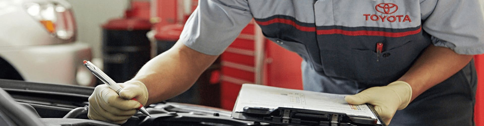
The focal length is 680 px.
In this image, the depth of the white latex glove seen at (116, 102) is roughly 115.0 centimeters.
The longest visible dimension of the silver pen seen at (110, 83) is 14.7 centimeters.
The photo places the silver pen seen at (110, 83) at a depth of 116.1 centimeters.
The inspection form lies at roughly 120.9 centimeters from the camera.
